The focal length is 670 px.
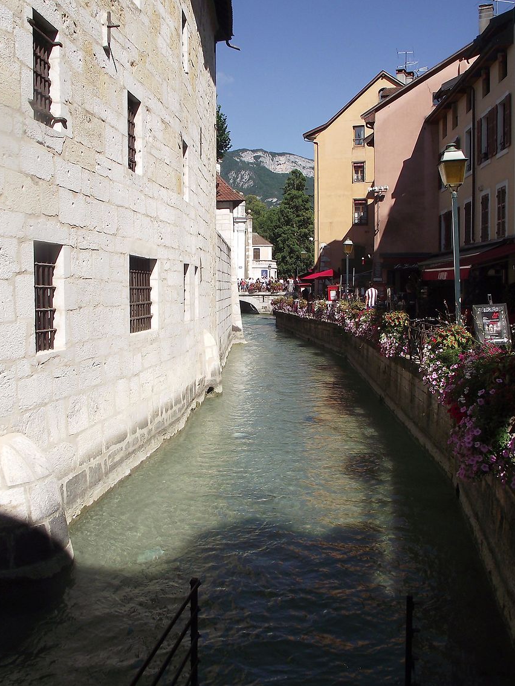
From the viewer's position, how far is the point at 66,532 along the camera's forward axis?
6089mm

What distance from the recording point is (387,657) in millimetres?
5048

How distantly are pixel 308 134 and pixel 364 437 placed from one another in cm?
3490

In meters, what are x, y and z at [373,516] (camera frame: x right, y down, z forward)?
(1.38, 2.08, 8.05)

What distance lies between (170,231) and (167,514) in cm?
538

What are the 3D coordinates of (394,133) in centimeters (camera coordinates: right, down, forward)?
(628, -961, 3069)

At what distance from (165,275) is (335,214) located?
32.9 meters

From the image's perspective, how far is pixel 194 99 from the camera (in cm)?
1469

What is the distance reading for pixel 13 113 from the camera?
5908 mm

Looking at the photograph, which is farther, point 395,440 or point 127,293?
point 395,440

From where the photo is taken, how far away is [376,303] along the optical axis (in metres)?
25.8

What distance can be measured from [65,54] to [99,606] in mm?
5530

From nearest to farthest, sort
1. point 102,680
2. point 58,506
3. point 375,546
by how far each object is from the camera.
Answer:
1. point 102,680
2. point 58,506
3. point 375,546

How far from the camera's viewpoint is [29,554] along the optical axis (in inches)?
219

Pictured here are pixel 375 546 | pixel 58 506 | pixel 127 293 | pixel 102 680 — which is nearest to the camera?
pixel 102 680

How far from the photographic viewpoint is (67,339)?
279 inches

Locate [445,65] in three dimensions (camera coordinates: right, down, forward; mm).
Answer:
(8052, -11882, 28606)

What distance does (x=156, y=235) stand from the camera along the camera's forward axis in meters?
10.6

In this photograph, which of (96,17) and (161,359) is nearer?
(96,17)

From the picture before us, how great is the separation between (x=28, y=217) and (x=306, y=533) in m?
4.45

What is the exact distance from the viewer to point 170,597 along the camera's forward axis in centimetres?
589

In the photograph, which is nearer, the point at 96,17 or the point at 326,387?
the point at 96,17

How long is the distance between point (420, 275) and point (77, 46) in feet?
71.2
